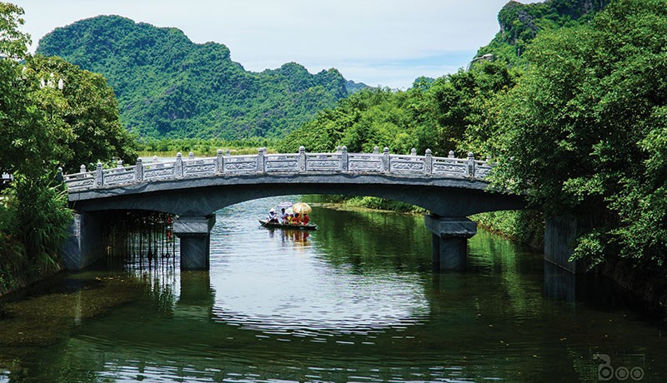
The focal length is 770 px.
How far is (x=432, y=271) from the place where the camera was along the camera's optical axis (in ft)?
115

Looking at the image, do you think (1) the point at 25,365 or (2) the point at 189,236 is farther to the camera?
(2) the point at 189,236

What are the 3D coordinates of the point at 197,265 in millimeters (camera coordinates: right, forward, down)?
(-6042, 34156, 3271)

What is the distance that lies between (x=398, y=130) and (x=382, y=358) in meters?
53.9

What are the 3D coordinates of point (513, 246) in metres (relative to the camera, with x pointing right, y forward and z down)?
(10.16, 43.56, 3.09)

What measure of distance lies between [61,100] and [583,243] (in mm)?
24750

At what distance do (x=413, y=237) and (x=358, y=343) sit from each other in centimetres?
2483

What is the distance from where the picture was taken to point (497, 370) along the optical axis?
64.7ft

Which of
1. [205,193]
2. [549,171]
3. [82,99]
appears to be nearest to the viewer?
[549,171]

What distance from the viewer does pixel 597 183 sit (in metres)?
25.5

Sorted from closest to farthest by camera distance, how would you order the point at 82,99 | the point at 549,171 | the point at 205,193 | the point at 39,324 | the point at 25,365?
1. the point at 25,365
2. the point at 39,324
3. the point at 549,171
4. the point at 205,193
5. the point at 82,99

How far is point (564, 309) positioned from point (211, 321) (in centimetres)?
1227

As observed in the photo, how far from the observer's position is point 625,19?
27188 millimetres

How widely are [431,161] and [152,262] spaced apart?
1453cm

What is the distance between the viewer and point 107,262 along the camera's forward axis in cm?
3716

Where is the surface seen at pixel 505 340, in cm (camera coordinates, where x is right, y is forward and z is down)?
(511, 2286, 444)

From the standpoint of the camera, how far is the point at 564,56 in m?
27.7

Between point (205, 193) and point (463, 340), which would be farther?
point (205, 193)

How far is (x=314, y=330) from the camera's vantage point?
2412cm

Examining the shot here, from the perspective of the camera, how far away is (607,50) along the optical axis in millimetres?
26531

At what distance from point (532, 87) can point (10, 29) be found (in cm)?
1839

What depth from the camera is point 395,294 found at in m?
29.8

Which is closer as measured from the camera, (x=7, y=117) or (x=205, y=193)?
(x=7, y=117)
